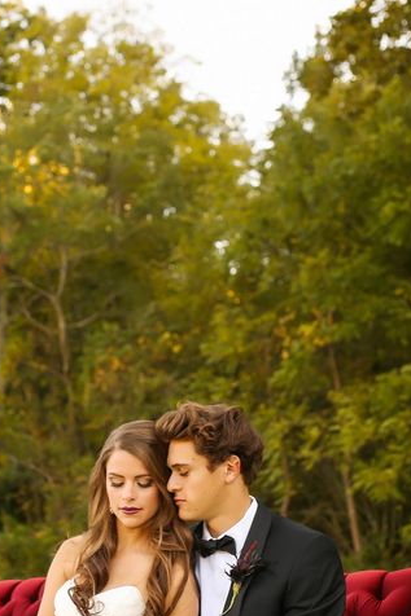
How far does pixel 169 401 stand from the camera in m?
18.0

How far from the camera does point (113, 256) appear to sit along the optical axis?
20.1 m

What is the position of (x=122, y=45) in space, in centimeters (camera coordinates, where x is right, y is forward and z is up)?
(-155, 2307, 491)

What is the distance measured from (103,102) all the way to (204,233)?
4.64 m

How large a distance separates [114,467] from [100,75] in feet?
62.0

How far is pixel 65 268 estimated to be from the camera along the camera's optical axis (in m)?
19.7

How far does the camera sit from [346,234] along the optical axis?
15.4 metres

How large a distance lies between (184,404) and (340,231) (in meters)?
11.7

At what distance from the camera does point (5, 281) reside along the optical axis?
65.0 ft

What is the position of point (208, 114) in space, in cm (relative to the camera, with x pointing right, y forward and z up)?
(5, 2239, 351)

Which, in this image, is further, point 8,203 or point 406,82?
point 8,203

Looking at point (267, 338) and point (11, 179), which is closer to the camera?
point (267, 338)

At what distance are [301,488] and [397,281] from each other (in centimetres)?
309

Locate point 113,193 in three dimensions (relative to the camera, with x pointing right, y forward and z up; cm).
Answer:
(-152, 2037, 190)

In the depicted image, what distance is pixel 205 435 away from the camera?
372cm

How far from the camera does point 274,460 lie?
1578cm

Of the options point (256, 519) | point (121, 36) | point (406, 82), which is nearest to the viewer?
point (256, 519)

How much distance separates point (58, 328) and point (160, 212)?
250 cm

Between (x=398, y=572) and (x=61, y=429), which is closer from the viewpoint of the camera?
(x=398, y=572)

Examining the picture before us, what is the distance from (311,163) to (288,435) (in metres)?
3.50

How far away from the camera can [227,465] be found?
377 cm

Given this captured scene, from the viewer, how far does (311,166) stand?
15.8 m

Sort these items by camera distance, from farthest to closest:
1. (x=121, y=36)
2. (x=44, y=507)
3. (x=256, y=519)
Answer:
(x=121, y=36) → (x=44, y=507) → (x=256, y=519)
